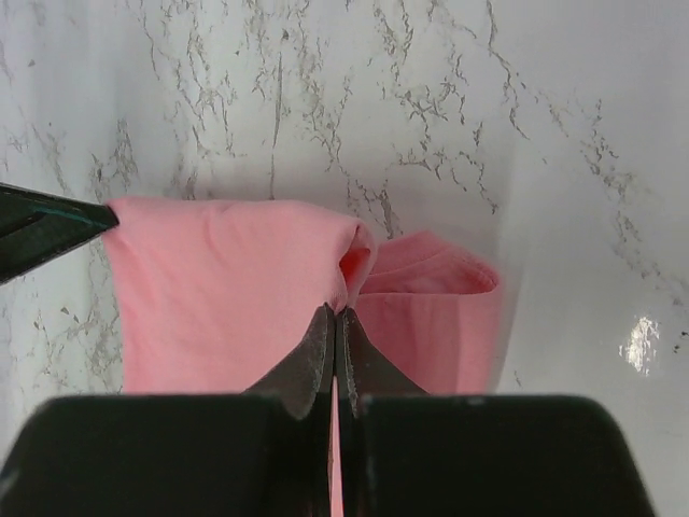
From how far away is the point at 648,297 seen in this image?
0.526 ft

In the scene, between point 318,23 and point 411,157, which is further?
point 318,23

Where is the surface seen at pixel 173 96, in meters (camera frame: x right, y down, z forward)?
(-0.116, -0.112, 0.287)

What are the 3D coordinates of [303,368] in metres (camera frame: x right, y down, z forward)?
(-0.009, 0.024, 0.092)

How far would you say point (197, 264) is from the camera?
9.37 inches

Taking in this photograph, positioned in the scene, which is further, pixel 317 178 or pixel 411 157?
pixel 317 178

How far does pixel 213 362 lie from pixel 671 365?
22.7 cm

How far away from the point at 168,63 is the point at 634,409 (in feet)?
1.082

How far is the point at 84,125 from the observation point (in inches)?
13.64

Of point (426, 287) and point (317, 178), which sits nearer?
point (426, 287)

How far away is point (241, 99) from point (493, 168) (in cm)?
15.8

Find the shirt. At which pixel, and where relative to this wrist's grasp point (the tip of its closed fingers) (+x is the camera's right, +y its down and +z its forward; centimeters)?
(226,290), offset (-6.3, -0.4, 8.6)

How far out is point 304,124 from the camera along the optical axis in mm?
235

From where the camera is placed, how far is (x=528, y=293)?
0.183 meters

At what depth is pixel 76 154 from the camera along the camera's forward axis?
356 millimetres

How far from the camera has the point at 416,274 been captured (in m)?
0.199

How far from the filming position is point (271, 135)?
24.7 cm

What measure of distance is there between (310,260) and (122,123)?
229mm
